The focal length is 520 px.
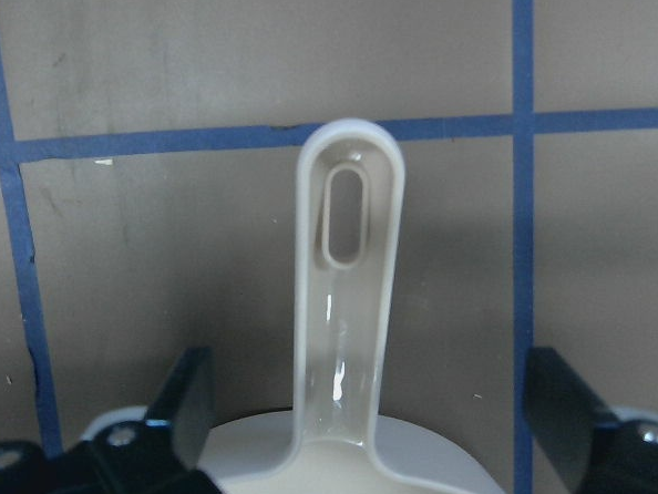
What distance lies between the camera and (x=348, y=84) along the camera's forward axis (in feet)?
0.762

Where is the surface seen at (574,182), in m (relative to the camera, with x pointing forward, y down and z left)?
(0.241, -0.030, -0.115)

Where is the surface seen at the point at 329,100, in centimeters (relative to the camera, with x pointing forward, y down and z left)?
(23.3, -6.6, 0.0)

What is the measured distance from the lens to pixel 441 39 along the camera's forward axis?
0.230m

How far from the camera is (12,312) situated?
246mm

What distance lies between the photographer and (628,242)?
0.808 feet

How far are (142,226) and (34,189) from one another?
0.051 meters

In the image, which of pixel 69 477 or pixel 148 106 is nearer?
pixel 69 477

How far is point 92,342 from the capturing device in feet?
0.819

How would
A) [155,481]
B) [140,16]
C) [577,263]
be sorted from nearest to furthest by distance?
[155,481] < [140,16] < [577,263]

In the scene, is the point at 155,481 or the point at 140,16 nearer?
the point at 155,481

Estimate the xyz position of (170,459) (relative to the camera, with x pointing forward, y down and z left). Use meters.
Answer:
(0.088, 0.036, 0.027)

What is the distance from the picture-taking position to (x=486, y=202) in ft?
0.794

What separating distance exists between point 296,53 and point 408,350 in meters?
0.149

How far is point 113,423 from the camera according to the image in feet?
0.324

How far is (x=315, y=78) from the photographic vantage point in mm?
232

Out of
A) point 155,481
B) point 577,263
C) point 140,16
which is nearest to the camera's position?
point 155,481

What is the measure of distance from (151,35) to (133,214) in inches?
3.15

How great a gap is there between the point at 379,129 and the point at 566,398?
0.150m

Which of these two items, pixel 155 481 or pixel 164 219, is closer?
pixel 155 481

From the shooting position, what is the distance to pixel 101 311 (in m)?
0.247

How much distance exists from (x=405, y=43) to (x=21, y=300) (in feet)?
0.705
